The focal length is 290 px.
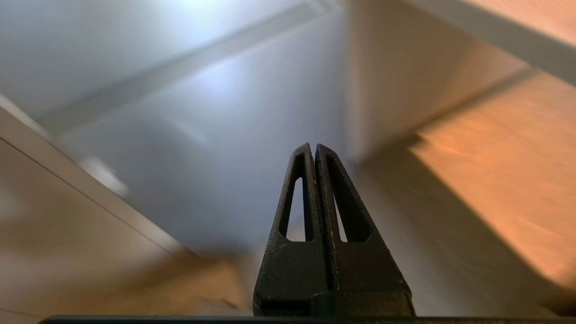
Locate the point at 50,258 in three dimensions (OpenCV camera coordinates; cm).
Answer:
(-67.0, 27.3, 81.3)

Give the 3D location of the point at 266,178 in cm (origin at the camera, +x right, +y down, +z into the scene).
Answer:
(-6.5, 5.1, 86.0)

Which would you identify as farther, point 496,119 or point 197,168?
point 496,119

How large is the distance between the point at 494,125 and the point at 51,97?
4.889 ft

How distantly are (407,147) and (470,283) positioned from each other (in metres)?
0.566

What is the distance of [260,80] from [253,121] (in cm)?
10.6

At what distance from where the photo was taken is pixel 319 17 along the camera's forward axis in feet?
1.909

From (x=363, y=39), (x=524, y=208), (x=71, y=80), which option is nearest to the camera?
(x=71, y=80)

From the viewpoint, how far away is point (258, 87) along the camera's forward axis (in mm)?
632

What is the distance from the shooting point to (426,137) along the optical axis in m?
1.264

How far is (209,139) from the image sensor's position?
665 millimetres

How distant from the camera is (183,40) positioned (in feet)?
1.829

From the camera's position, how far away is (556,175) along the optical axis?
106.2cm

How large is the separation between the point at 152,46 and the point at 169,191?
343 mm

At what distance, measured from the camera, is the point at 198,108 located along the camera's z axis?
59.9 centimetres

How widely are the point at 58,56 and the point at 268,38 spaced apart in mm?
365

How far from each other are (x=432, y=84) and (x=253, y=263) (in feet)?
3.032

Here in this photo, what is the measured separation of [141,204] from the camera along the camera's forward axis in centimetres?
71.4

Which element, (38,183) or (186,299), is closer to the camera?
(38,183)

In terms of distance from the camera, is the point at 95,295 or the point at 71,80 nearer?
the point at 71,80

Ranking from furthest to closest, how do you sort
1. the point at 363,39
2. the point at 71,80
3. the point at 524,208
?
1. the point at 524,208
2. the point at 363,39
3. the point at 71,80

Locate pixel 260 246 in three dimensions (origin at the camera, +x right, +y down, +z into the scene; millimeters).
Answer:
(-107, 329, 1120)

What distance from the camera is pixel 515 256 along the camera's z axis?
3.078 ft
